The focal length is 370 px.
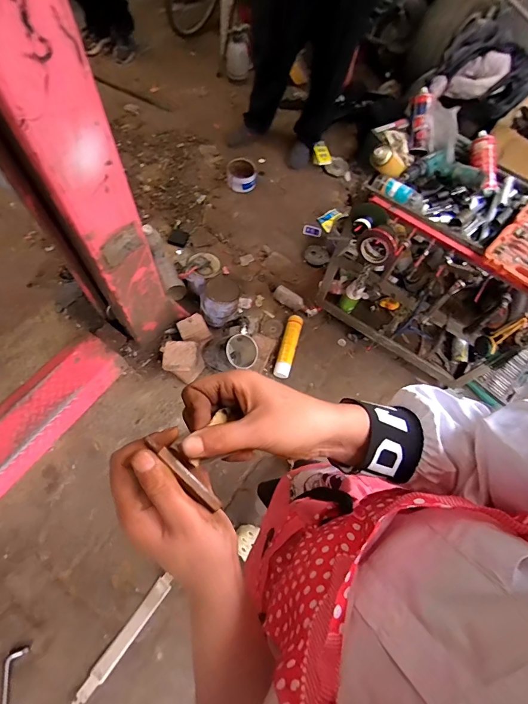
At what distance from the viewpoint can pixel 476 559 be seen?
219mm

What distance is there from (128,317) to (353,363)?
0.97 metres

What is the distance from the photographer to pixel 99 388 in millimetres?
1488

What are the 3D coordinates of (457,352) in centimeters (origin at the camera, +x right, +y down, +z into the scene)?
(79.5, 0.1, 152.2)

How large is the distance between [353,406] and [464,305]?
1.23m

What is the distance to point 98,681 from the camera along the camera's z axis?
3.788ft

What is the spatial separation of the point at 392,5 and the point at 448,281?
1.86 metres

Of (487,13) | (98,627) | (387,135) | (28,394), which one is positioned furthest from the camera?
(487,13)

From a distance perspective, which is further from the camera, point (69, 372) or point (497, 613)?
point (69, 372)

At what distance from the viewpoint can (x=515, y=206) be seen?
1.08 meters

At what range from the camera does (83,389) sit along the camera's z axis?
4.842 ft

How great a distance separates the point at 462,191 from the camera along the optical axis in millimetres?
1101

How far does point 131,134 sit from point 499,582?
2.43 meters

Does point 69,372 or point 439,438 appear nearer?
point 439,438

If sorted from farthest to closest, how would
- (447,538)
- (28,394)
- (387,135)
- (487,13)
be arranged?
1. (487,13)
2. (28,394)
3. (387,135)
4. (447,538)

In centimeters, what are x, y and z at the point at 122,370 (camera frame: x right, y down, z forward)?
(-57.9, 7.5, 152.1)

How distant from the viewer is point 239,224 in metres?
1.92

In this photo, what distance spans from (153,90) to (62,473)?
2.20 metres

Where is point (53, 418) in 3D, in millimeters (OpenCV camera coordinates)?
(-805, 255, 1419)

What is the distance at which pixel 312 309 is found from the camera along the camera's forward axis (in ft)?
5.55

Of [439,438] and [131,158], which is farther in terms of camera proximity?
[131,158]

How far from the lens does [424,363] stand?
4.983ft

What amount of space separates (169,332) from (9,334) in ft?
2.15
